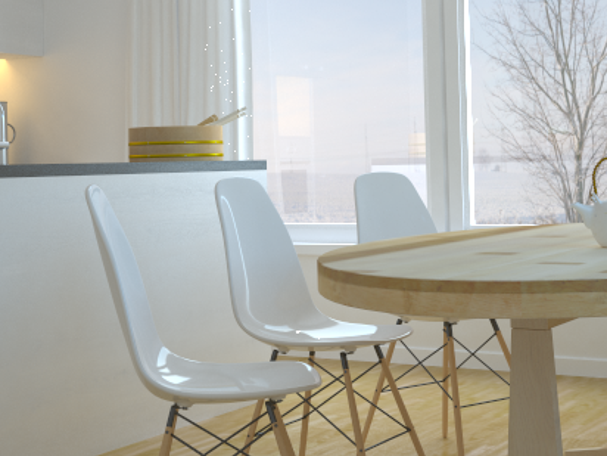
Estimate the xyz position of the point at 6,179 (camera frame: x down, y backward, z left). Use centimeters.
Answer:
(-14, -388, 89)

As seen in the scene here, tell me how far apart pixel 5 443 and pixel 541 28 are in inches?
124

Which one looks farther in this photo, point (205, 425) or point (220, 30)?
point (220, 30)

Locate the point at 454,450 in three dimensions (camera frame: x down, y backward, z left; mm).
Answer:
(711, -4330, -482)

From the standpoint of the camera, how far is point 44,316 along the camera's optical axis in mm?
4049

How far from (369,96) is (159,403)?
2.22 metres

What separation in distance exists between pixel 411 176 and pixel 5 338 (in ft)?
8.99

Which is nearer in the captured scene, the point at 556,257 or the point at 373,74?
the point at 556,257

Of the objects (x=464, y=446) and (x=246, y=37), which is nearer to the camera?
(x=464, y=446)

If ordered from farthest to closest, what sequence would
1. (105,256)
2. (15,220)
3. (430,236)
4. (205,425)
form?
(205,425) > (15,220) > (430,236) > (105,256)

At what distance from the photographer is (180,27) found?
6518 mm

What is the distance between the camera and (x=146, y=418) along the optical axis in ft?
14.9

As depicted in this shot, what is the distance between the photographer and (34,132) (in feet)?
23.4

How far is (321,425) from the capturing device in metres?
4.75

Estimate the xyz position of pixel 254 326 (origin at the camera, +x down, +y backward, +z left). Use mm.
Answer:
(266, -3580, 136)

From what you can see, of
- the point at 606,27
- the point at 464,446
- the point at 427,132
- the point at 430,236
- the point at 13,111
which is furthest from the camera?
the point at 13,111

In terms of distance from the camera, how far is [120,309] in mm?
2710

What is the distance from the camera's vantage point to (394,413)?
16.3ft

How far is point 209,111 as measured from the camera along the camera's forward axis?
21.2ft

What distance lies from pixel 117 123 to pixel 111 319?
8.77ft

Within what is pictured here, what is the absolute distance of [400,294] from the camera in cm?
241

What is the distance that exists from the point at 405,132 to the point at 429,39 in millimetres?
452

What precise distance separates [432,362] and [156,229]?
1.95 metres
